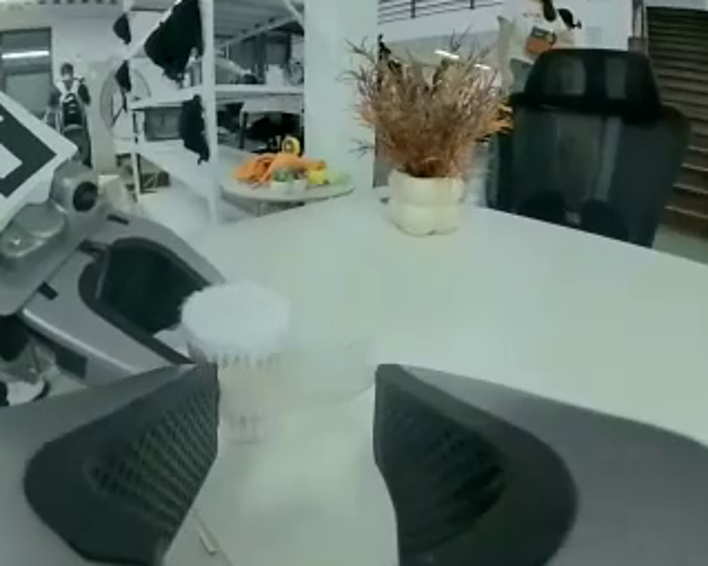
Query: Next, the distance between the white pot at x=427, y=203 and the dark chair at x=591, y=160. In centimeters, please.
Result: ~61.6 centimeters
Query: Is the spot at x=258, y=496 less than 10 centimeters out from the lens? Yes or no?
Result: no
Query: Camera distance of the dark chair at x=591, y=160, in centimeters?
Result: ~73.1 centimeters
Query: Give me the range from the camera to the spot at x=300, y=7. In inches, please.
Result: ~45.3 inches
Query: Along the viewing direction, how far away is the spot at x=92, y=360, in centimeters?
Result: ~12.8 centimeters
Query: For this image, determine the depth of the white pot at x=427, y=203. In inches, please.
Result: ~16.9 inches
